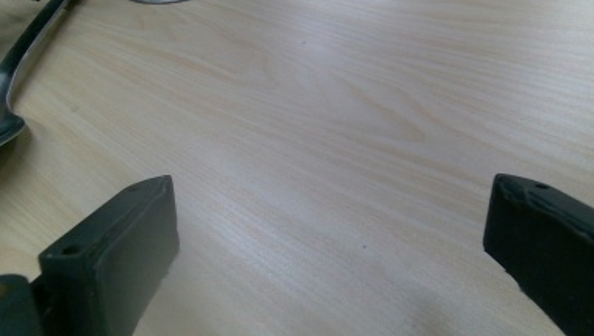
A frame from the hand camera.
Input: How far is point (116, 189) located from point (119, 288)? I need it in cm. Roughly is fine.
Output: Roughly 13 centimetres in a straight line.
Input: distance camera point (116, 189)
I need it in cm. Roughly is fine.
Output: Point (116, 189) sits about 18 centimetres away.
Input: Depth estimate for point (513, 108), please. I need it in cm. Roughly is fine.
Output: 18 centimetres, roughly.
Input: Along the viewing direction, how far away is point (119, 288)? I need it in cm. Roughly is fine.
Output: Maybe 7 centimetres.
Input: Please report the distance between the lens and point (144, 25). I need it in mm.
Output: I'd estimate 278 millimetres.
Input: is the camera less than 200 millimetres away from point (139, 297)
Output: yes
